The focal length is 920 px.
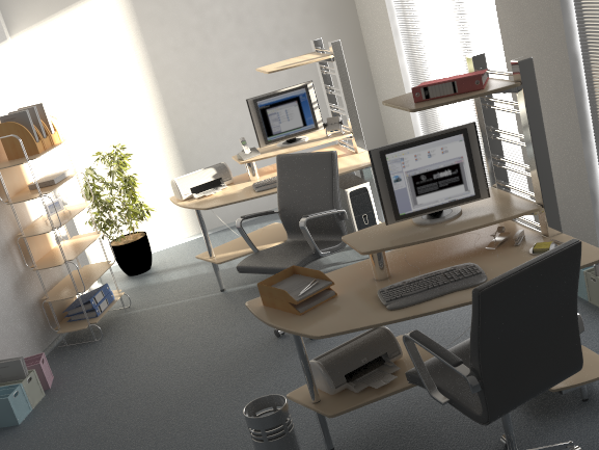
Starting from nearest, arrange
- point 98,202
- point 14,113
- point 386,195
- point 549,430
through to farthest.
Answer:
1. point 549,430
2. point 386,195
3. point 14,113
4. point 98,202

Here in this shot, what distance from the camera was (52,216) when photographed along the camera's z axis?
22.0ft

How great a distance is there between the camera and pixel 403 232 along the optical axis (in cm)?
440

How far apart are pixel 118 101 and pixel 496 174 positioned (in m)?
4.47

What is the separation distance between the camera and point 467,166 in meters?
4.35

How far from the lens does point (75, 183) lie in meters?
8.27

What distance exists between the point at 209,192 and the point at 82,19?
7.22 feet

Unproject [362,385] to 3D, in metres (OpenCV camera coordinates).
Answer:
(0.30, 0.76, 4.31)

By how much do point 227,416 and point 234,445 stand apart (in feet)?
1.12

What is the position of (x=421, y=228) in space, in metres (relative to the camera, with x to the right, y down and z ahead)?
(0.59, 0.02, 4.38)

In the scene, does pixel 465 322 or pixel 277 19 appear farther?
pixel 277 19

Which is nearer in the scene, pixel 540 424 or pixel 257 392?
pixel 540 424

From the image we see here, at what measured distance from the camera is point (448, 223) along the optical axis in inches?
171

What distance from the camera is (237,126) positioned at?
854 centimetres

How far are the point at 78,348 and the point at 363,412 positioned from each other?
277cm

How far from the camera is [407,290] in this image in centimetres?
407

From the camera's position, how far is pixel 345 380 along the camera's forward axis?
432cm

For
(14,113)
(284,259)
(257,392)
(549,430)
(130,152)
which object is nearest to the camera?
(549,430)

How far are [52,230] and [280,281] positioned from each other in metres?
2.60

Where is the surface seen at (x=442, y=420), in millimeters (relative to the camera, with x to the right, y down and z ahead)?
(694, 945, 4389)

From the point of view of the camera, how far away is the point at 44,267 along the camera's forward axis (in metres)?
6.54

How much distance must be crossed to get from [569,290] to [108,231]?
5.74 meters

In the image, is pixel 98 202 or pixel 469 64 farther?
pixel 98 202
